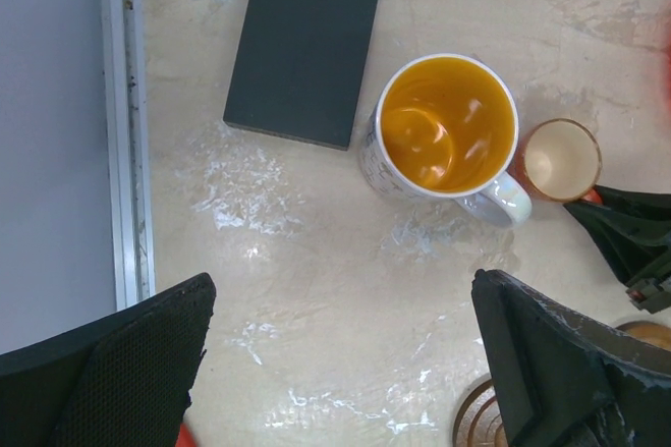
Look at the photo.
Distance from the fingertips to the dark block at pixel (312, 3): 0.28 m.
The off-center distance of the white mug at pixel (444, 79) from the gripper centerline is 0.05 m right.
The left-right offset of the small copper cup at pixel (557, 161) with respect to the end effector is 0.16 m right.
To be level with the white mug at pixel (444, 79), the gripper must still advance 0.18 m.
